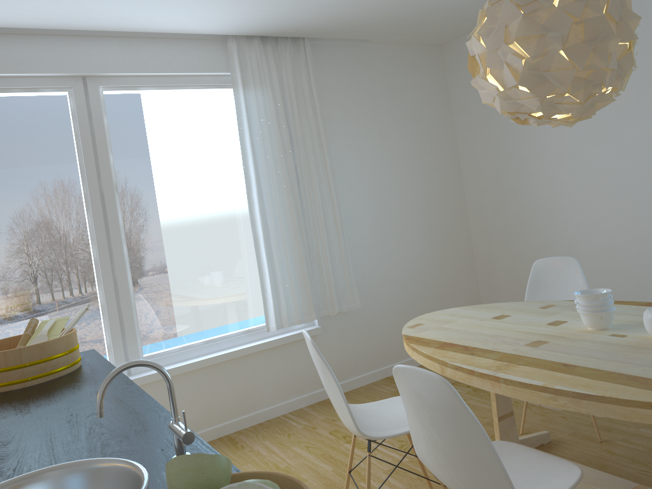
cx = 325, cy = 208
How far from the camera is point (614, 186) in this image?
3898 millimetres

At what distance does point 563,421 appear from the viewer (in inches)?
127

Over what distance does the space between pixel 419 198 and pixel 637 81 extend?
1.84 meters

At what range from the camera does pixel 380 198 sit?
4611 millimetres

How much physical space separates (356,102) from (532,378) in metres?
3.05

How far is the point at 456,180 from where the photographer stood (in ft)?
16.6

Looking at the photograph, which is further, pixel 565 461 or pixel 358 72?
pixel 358 72

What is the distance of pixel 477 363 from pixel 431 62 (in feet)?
11.3

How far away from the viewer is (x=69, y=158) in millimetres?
3514

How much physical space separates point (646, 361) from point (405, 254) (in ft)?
9.27

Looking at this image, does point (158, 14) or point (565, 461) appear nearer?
point (565, 461)

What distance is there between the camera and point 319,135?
169 inches

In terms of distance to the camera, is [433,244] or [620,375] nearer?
[620,375]

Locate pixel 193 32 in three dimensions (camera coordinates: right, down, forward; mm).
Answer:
(-885, -1181, 3777)

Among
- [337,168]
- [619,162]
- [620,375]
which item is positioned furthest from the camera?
[337,168]

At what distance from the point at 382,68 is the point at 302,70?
0.82 m

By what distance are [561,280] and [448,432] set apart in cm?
209

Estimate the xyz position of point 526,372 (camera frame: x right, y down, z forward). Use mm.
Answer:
(704, 576, 1981)

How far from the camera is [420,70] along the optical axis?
4.95 metres

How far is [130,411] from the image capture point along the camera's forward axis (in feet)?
4.92

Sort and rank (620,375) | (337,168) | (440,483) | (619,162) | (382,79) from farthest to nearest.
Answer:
(382,79) → (337,168) → (619,162) → (440,483) → (620,375)

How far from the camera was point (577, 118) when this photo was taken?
220cm

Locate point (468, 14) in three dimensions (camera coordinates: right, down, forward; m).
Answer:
(1.08, -1.48, 4.29)
